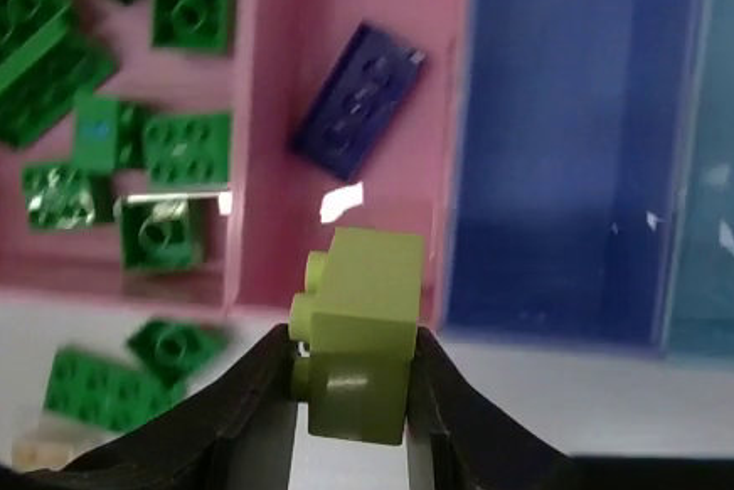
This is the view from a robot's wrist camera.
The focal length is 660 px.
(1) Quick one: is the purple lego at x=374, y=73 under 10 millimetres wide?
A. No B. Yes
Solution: A.
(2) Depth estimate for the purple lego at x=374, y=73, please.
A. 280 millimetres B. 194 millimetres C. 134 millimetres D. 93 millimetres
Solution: A.
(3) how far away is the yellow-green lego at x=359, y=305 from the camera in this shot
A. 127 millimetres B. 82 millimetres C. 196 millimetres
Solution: A.
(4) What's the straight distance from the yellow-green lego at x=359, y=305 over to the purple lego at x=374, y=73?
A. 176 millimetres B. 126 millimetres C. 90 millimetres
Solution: A.
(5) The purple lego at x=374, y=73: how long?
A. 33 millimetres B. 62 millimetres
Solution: B.
